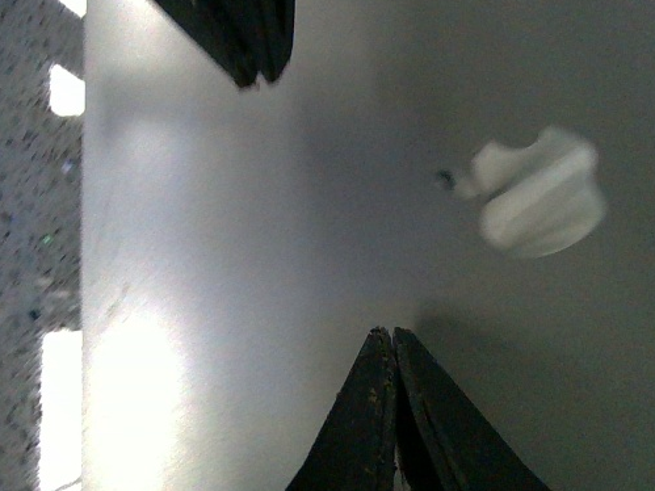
Find the distance between the point at (355, 145) and the camera. I need it in inches. Leave out the unit. -> 5.0
What's the distance to the point at (156, 109) from the camera position in inches? Leave out the unit. -> 5.4
Please report the distance between the lens and the point at (36, 244). I need it in inches. Leave out the unit. -> 5.4
Which is more close to camera, the point at (427, 288) or the point at (43, 21)? -> point at (427, 288)
Find the depth of the point at (171, 218). I need it in inches. Leave out the unit. -> 5.0
